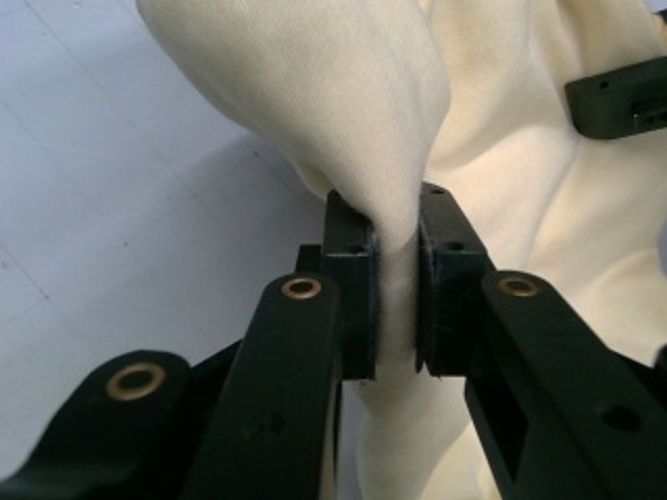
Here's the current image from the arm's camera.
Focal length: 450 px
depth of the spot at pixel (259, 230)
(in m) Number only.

0.177

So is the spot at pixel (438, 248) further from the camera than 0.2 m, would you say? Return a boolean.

False

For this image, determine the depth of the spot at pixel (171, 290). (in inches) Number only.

6.5

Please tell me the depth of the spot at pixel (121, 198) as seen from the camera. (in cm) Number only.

17.1

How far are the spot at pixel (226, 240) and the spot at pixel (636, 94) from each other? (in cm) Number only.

14.2

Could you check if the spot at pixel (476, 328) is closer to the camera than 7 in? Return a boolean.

True

